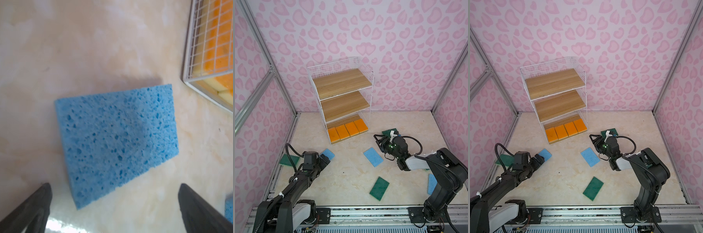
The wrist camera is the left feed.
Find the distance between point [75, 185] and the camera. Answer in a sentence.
Looking through the camera, point [75, 185] is about 0.093 m away.

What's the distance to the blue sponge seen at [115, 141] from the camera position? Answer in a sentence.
The photo places the blue sponge seen at [115, 141] at a depth of 0.109 m.

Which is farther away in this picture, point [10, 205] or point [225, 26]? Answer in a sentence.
Comparing point [10, 205] with point [225, 26], the object at greater depth is point [225, 26].

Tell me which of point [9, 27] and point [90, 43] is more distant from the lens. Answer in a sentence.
When point [9, 27] and point [90, 43] are compared by camera distance, the farther is point [90, 43].

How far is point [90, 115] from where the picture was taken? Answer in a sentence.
Along the camera's viewing axis, point [90, 115] is 0.098 m out.

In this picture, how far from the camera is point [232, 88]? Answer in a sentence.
Looking through the camera, point [232, 88] is about 0.187 m away.

